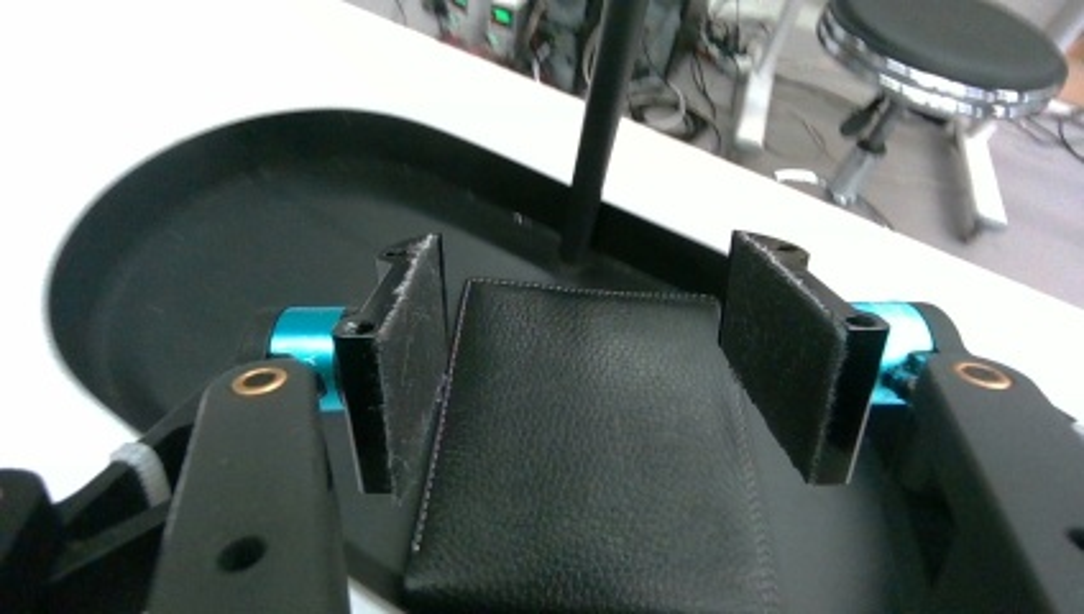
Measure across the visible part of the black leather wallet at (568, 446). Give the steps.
Real size ~ 9.9 cm
Edge pixels: (435, 446), (750, 446)
Size in pixels = 750 - 435 = 315 px
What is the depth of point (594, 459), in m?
0.170
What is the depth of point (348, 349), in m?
0.078
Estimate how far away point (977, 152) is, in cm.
147.2
